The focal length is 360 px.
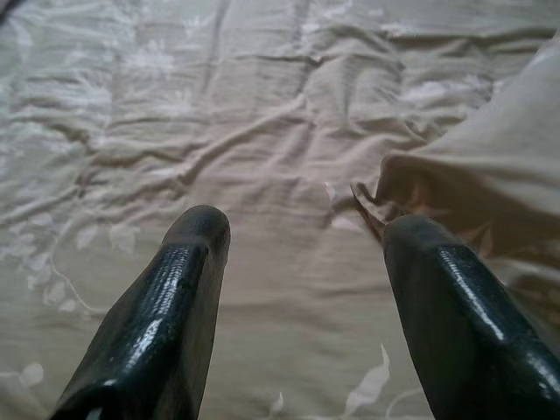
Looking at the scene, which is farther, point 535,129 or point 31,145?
point 31,145

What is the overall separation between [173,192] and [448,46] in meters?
0.48

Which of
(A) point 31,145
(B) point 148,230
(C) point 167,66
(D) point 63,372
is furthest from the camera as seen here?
(C) point 167,66

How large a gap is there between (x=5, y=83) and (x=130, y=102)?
18.3cm

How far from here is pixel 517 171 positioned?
316 millimetres

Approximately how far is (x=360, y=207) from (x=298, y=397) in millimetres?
209

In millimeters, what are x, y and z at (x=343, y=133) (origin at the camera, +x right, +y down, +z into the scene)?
(81, -104, 463)

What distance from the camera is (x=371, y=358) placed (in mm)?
333

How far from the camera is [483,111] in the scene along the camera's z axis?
0.39 meters

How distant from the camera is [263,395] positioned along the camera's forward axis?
0.32 meters

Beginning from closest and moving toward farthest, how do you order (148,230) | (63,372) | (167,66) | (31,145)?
(63,372)
(148,230)
(31,145)
(167,66)

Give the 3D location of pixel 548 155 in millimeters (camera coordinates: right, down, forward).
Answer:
(246, -53, 320)

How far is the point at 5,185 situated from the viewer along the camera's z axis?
0.41 m

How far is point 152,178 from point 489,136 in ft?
1.22

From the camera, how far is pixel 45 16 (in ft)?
1.85

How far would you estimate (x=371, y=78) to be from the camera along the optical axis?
51.7 cm

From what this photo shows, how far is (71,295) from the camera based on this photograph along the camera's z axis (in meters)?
0.35

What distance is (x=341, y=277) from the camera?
0.37 metres

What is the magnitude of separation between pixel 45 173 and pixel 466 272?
0.48 metres

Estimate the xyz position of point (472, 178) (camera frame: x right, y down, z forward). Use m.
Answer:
(0.179, -0.032, 0.328)

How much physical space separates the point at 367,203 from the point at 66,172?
361 millimetres

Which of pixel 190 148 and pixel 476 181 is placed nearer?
pixel 476 181

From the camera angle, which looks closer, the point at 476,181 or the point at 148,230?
the point at 476,181
